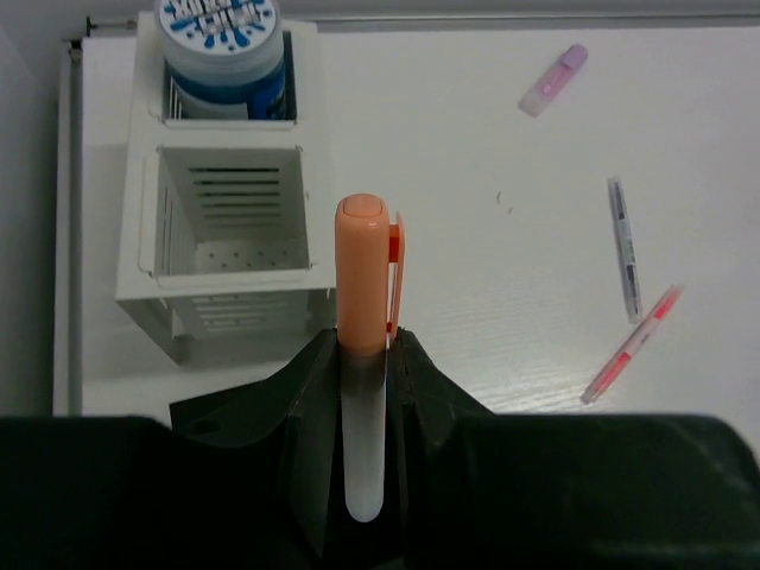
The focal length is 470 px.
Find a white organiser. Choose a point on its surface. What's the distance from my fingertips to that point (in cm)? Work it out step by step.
Where the fingertips would meet: at (363, 343), depth ≈ 14.9 cm
White organiser: at (226, 248), depth ≈ 33.9 cm
Ahead = object depth - fingertip depth = 33.9 - 14.9 = 19.0 cm
Right of the fingertips ≈ -10.9 cm
Down from the fingertips ≈ -4.5 cm
Distance = √(ahead² + right² + down²) = √(19.0² + (-10.9)² + (-4.5)²) = 22.4 cm
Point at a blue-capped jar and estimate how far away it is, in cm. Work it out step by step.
Position in the image: (222, 46)
Edge pixels: (166, 59), (284, 59)
Apparent size = 284 - 166 = 118 px
True size ≈ 6.0 cm
Distance = focal length × true size / apparent size = 470 × 6.0 / 118 = 23.9 cm
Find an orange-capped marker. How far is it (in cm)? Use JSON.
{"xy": [368, 242], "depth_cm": 11.6}
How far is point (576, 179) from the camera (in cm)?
45.4
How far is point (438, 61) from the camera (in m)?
0.487
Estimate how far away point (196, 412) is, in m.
0.195
